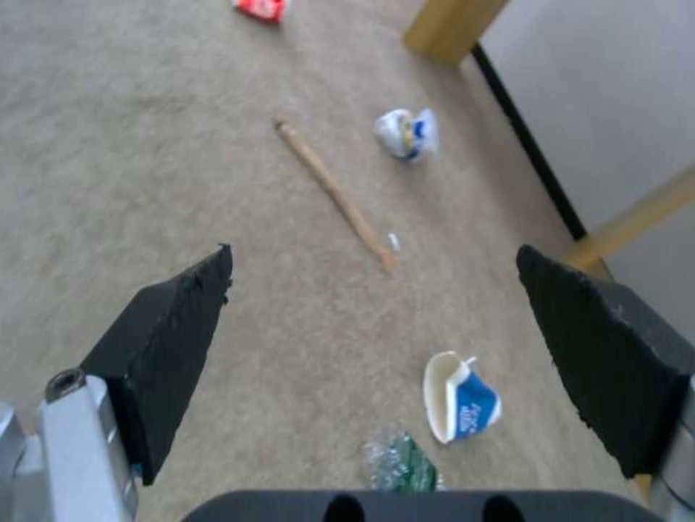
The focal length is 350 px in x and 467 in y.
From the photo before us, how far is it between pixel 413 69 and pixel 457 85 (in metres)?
0.270

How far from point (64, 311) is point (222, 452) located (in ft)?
0.552

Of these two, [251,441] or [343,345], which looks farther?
[343,345]

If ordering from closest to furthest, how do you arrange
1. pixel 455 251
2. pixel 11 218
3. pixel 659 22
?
pixel 11 218 < pixel 455 251 < pixel 659 22

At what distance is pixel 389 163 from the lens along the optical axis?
2.367 ft

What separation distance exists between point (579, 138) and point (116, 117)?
152.9 centimetres

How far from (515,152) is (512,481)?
3.200ft

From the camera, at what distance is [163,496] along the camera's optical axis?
296 mm

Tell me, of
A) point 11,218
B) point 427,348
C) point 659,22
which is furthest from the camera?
point 659,22

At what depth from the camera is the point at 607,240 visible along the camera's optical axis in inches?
34.18

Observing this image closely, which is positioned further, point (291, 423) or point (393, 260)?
point (393, 260)

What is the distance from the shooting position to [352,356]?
47.4cm

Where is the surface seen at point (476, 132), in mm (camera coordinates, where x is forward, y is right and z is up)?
(1124, 406, 307)

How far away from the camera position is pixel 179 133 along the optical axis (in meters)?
0.446

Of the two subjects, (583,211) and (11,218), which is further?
(583,211)

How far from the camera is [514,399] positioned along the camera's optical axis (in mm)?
660

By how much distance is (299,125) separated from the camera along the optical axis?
59.5cm

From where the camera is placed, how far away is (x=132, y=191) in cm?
38.0

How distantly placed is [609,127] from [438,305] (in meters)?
1.136

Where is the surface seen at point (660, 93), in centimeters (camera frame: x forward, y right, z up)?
(120.8, 107.3, 43.0)

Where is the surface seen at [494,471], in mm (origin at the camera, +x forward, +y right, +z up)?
(552, 229, -252)

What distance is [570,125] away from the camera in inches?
54.11

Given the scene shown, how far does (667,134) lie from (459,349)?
1166mm
